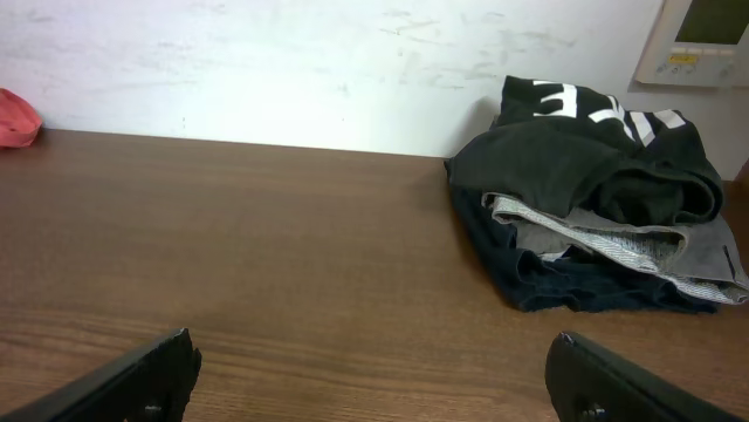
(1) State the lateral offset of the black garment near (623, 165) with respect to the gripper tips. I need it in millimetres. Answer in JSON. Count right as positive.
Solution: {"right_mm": 227}
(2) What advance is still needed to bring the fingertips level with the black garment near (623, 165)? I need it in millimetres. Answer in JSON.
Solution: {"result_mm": 258}
